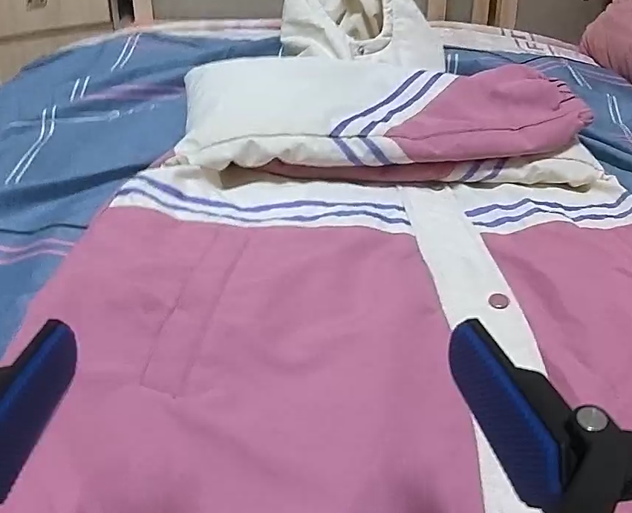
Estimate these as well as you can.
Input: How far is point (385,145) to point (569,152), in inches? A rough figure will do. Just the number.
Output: 8
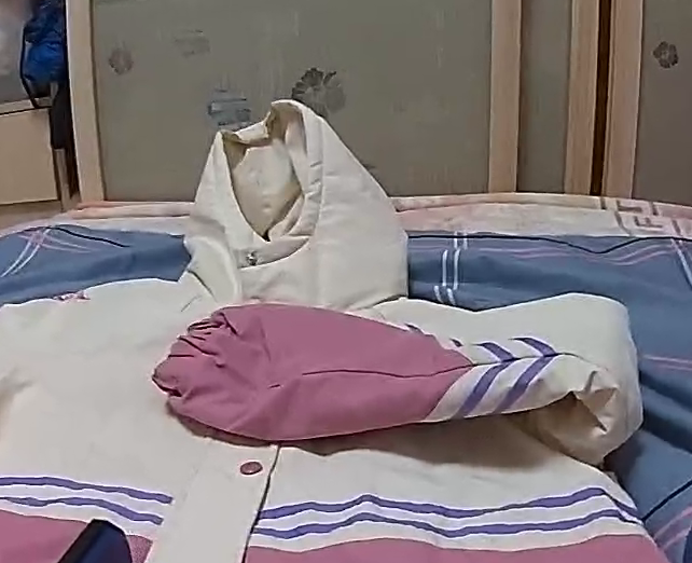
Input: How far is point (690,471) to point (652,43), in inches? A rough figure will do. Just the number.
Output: 37
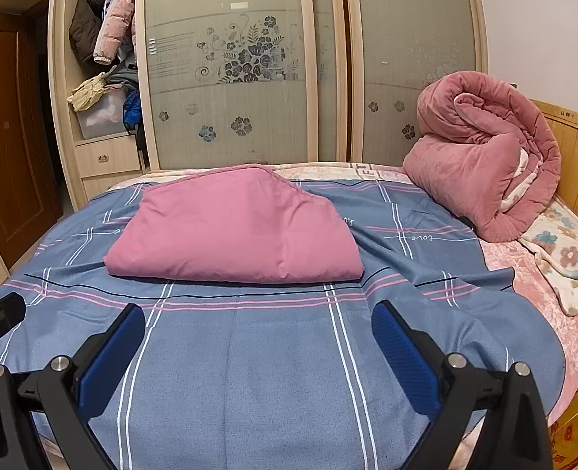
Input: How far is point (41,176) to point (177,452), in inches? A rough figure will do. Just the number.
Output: 98
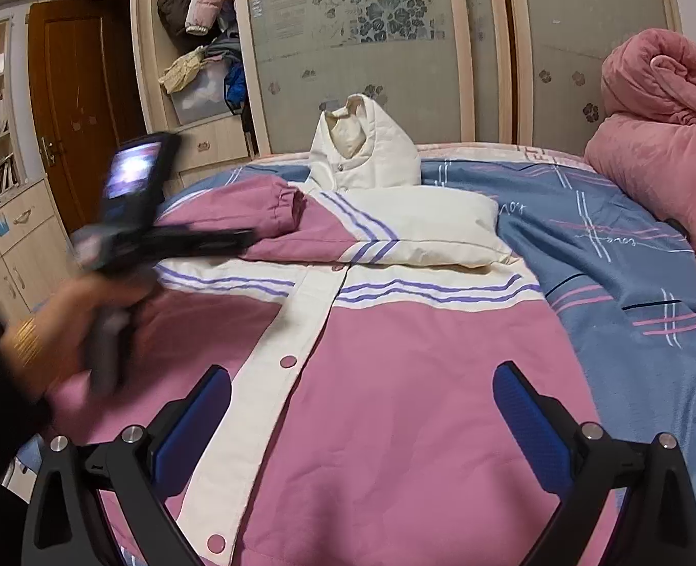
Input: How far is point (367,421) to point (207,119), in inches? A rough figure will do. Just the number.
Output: 55
